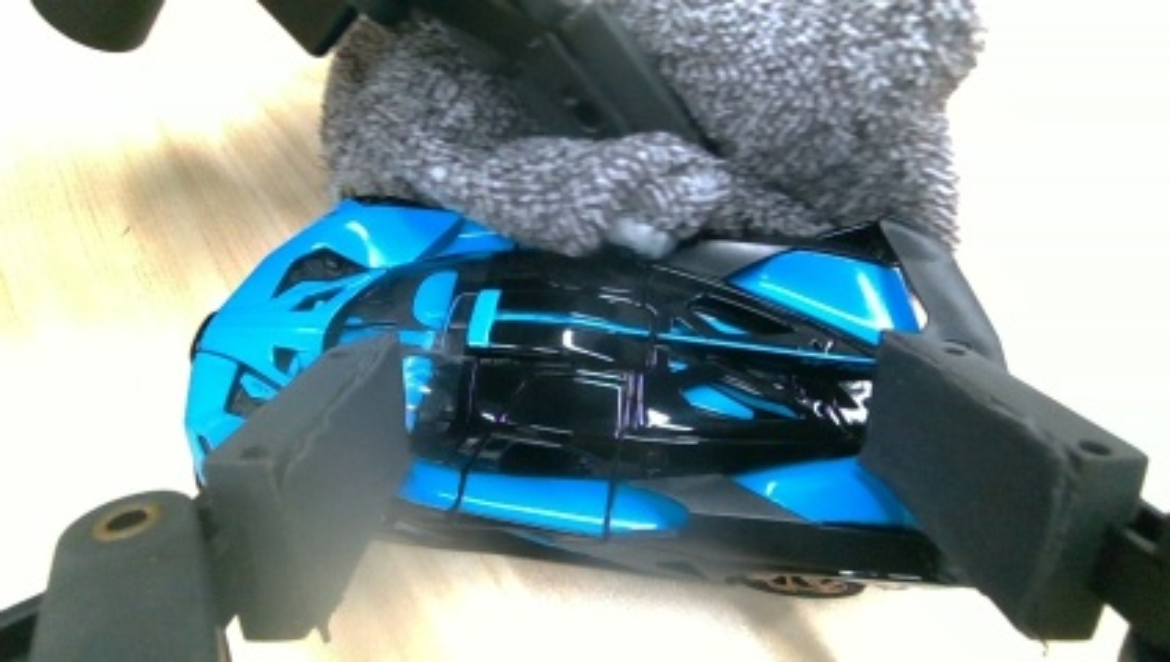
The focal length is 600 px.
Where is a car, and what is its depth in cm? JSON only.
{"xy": [636, 390], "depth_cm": 9.2}
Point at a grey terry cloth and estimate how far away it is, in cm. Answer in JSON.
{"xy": [815, 81], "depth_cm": 10.5}
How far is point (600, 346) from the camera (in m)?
0.092
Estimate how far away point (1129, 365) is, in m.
0.140
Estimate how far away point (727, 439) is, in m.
0.097
